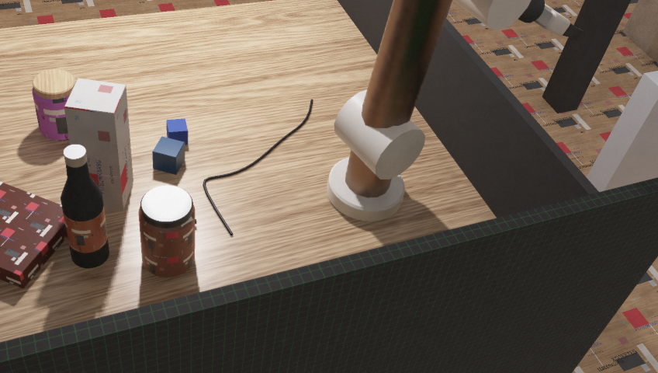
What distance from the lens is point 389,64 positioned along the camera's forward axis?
1.124m

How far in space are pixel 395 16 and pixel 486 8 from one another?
18.4 cm

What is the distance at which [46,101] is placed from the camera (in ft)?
4.209

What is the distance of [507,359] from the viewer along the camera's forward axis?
1.107m

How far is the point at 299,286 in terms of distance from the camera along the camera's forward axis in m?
0.721

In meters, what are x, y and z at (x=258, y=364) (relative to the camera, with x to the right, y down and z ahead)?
(-0.078, 0.198, 0.802)

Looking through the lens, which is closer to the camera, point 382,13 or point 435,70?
point 435,70

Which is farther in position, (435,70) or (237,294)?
(435,70)

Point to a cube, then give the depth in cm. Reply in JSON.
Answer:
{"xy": [168, 155], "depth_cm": 130.3}

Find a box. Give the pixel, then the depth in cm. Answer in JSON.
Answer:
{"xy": [102, 136], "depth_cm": 113.6}

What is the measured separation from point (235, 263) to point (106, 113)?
32.3 centimetres

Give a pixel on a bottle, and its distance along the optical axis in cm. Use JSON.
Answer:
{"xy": [83, 211], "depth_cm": 106.8}

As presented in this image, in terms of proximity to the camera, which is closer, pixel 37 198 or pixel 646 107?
pixel 37 198

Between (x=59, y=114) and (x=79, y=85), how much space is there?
0.197 meters

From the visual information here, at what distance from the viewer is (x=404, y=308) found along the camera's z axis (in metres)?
0.847

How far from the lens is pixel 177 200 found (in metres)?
1.108

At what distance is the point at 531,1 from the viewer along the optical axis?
1273 millimetres

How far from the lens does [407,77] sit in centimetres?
113.0

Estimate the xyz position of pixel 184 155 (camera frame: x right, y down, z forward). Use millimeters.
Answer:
(-272, -59, 1352)

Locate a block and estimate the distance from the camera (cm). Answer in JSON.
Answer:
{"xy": [177, 130], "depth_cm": 136.7}

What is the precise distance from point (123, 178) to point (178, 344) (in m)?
0.580
